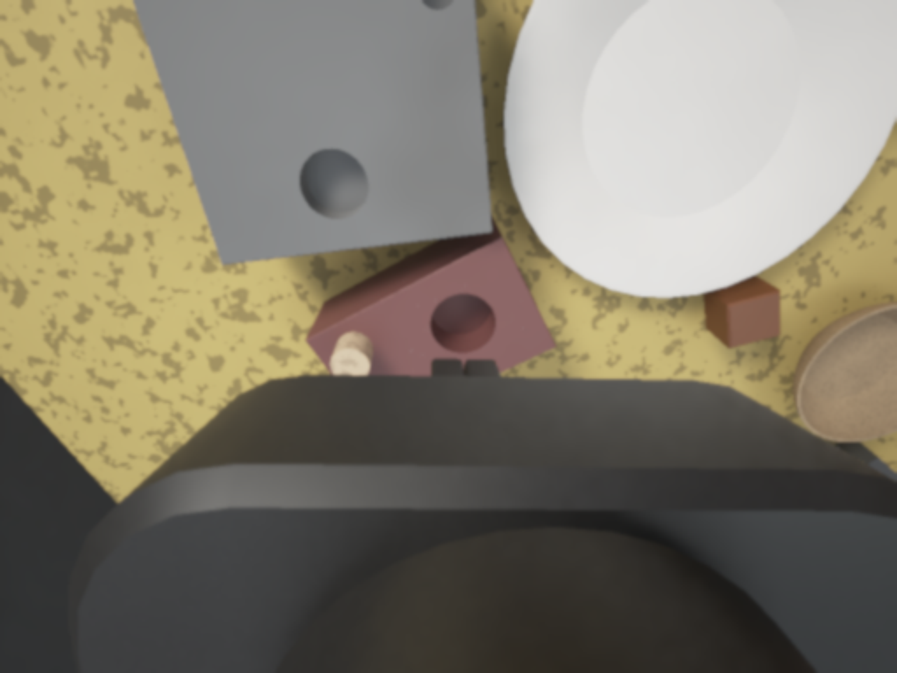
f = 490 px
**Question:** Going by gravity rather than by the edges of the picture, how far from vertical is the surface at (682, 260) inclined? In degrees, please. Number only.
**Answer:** 71

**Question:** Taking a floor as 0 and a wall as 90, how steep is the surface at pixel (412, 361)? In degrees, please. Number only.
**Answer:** 0

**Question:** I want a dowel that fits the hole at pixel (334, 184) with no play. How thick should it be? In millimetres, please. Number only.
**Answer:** 27

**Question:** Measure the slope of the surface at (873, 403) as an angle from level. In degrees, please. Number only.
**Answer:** 50

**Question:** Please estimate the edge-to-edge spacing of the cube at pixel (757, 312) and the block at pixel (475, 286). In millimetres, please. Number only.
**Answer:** 92

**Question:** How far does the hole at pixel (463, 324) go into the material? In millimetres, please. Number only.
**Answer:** 20

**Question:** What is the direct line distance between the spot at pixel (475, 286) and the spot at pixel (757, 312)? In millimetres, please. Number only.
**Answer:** 152

